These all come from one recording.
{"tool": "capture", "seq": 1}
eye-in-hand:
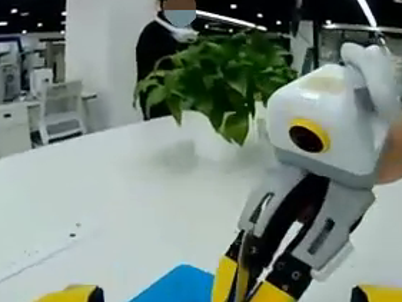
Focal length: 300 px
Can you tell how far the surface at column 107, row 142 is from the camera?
98.1 centimeters
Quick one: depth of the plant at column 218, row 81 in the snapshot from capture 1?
66.7 centimeters
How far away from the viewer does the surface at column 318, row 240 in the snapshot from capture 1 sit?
17.1 centimeters
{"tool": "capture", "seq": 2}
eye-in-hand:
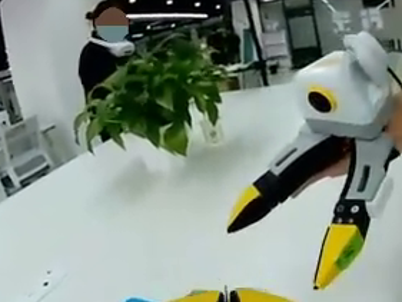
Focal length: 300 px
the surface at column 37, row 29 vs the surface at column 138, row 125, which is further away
the surface at column 37, row 29
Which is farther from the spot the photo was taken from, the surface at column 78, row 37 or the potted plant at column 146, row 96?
the surface at column 78, row 37
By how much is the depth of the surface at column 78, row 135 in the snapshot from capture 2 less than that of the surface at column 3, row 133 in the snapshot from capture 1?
140.8 centimeters
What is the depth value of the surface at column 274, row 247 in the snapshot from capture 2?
41.1 centimeters
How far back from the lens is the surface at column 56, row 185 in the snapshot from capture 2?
91.4 centimeters
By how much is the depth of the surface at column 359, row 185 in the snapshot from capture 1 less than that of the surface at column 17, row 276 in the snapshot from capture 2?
28.3 centimeters
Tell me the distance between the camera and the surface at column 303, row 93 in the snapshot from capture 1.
15.8 centimeters
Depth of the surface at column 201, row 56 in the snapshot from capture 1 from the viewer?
71.5 centimeters
